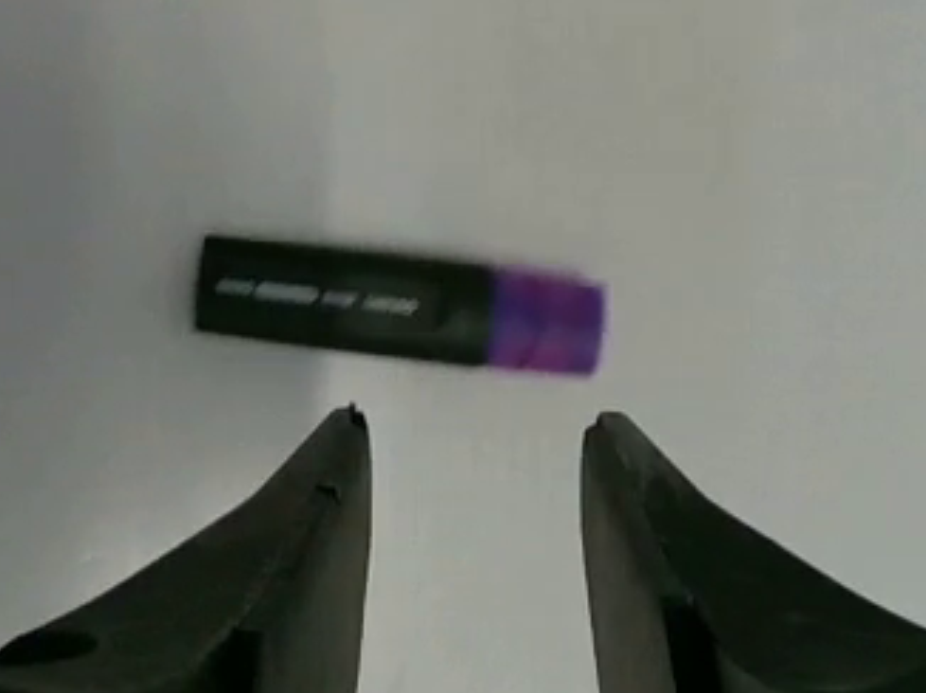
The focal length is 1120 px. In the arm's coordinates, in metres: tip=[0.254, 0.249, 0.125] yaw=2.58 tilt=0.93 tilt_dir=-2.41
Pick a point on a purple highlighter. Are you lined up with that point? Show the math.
Purple highlighter: pixel (265, 291)
Going straight down, the gripper lands at: (286, 376)
Offset right in the picture ~ -0.007 m
Offset up in the picture ~ 0.021 m
Picture right, in the arm's axes = (cos(yaw), sin(yaw)) = (cos(2.58), sin(2.58)) = (-0.846, 0.533)
Picture up, in the arm's axes = (-sin(yaw), cos(yaw)) = (-0.533, -0.846)
Move = offset right * picture right + offset up * picture up = -0.007 * (-0.846, 0.533) + 0.021 * (-0.533, -0.846) = (-0.005, -0.021) m
Target = tip + move = (0.254, 0.249) + (-0.005, -0.021) = (0.249, 0.228) m
Distance to move = sqrt((-0.005)**2 + (-0.021)**2) = 0.022 m
Lined up (within 0.02 m)? 0.022 >= 0.02, so no
